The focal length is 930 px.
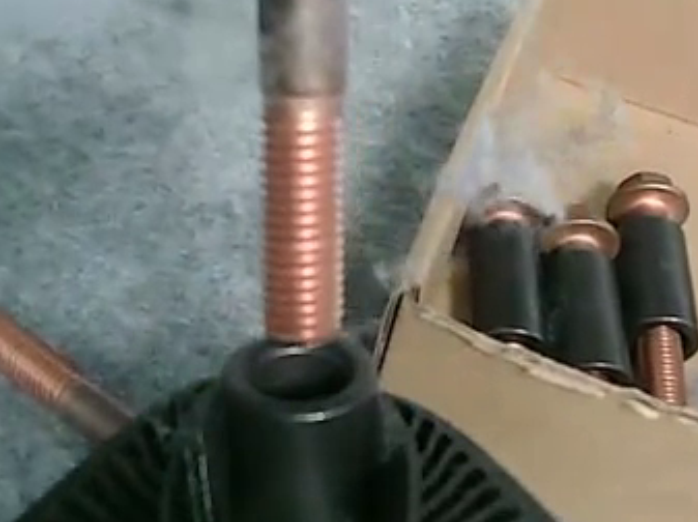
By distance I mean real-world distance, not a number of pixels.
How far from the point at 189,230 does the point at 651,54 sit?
15.3 centimetres

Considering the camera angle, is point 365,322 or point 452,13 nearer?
point 365,322

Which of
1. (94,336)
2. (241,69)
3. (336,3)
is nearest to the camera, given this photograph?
(336,3)

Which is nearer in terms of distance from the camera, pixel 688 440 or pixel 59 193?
pixel 688 440

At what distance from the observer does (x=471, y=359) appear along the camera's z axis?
0.168 meters

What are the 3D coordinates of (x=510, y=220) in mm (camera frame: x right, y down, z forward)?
(40, -10, 232)

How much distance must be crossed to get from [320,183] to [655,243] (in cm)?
15.0

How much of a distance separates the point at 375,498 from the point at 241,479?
0.055 ft

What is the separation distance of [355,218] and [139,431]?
0.145m

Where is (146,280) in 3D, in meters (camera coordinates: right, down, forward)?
(-0.048, 0.005, 0.223)

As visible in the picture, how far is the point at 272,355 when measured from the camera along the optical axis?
113 mm

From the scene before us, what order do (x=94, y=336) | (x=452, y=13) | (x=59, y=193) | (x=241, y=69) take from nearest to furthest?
(x=94, y=336) → (x=59, y=193) → (x=241, y=69) → (x=452, y=13)

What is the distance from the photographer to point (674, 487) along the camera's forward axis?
176 mm

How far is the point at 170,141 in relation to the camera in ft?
0.841

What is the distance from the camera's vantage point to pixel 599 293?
0.219 meters

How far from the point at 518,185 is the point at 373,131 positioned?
45mm

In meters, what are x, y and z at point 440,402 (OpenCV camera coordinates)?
(0.018, 0.027, 0.182)

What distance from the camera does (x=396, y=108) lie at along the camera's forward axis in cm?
28.4

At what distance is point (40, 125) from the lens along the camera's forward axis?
9.93 inches

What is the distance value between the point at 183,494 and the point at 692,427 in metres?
0.096

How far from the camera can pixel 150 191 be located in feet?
0.796

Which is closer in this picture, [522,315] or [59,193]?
[522,315]

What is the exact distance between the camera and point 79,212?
234mm
